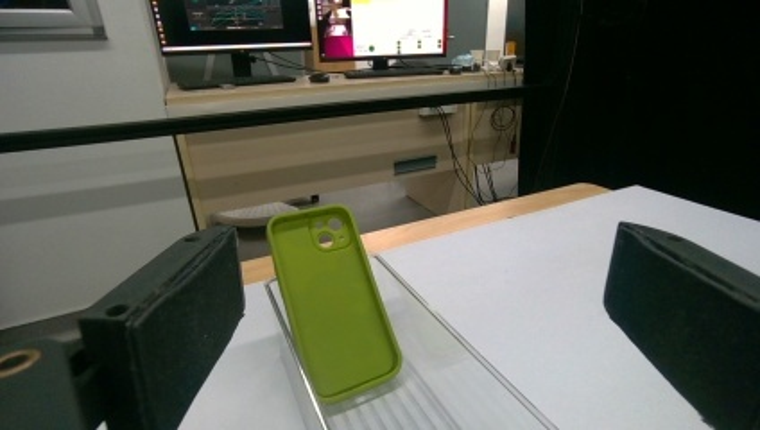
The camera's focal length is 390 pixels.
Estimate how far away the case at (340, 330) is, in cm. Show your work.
Actual size ≈ 15.7 cm
Opposite edges: (298, 210), (363, 396)
Size in the image = √((363 - 298)² + (396 - 210)²) = 197 px
Depth = focal length · actual size / size in the image = 390 · 15.7 / 197 = 31.1 cm
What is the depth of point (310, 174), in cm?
155.1
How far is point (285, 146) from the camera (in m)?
1.465
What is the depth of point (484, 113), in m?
1.786
